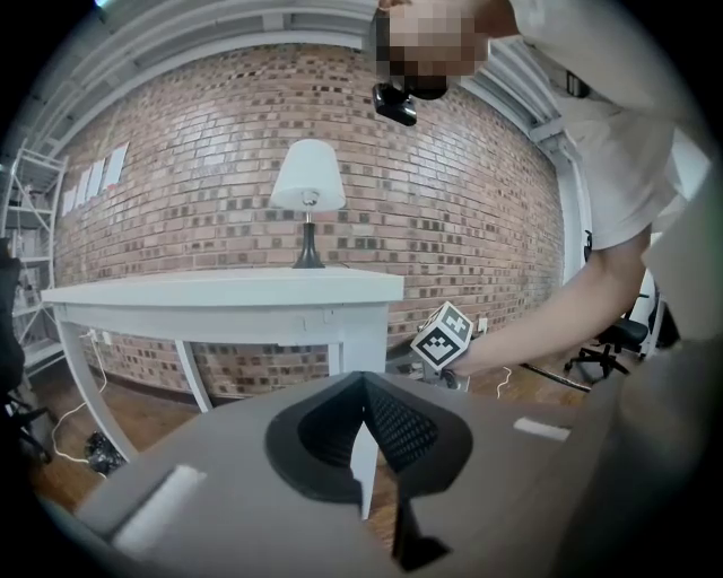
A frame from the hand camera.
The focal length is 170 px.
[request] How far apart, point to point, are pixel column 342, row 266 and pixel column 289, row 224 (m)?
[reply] 0.301 metres
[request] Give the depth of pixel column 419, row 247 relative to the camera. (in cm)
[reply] 83.4 centimetres
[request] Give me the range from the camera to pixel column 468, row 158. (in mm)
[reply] 841 millimetres
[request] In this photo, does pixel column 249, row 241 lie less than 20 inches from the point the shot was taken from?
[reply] No
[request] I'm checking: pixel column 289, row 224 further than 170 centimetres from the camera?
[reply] No
